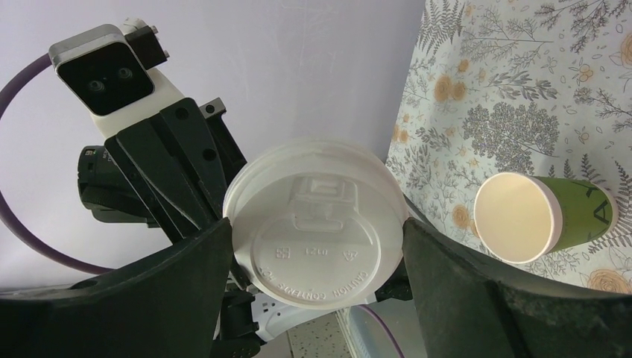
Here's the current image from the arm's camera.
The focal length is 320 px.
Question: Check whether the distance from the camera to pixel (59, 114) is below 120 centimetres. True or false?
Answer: true

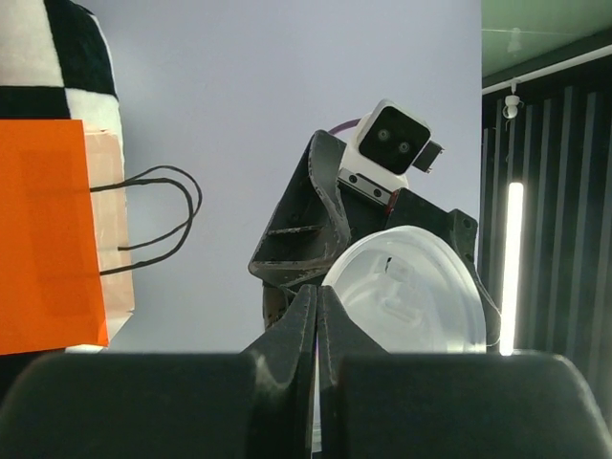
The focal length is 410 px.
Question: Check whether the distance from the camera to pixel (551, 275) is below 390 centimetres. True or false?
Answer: true

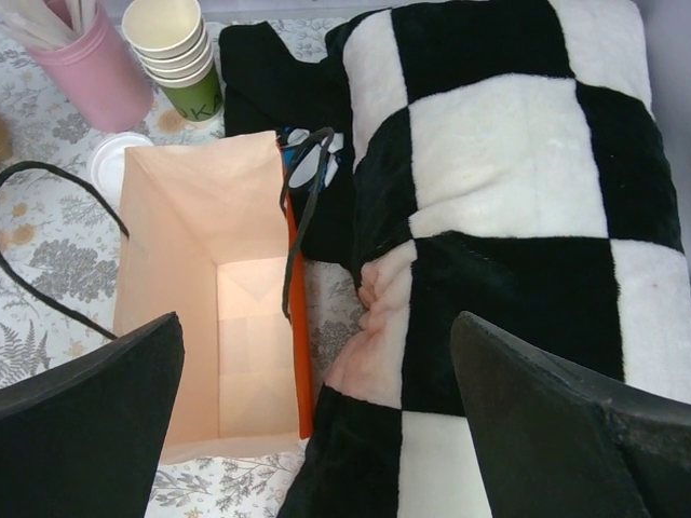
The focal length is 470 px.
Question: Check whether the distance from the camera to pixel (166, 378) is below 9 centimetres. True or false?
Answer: false

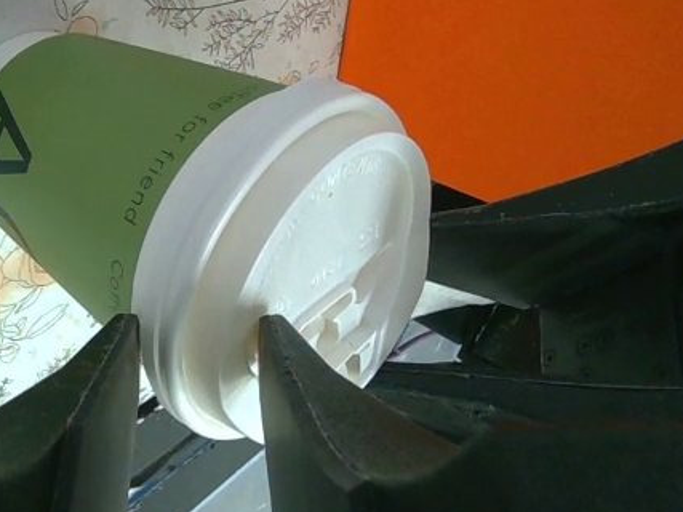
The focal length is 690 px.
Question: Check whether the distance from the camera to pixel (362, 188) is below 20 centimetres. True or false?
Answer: true

